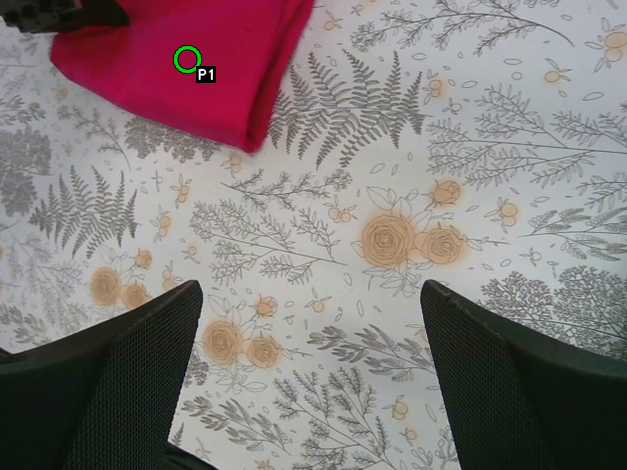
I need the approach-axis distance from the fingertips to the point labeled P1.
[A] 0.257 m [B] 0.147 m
A

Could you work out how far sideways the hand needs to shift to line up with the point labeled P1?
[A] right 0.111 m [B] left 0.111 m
B

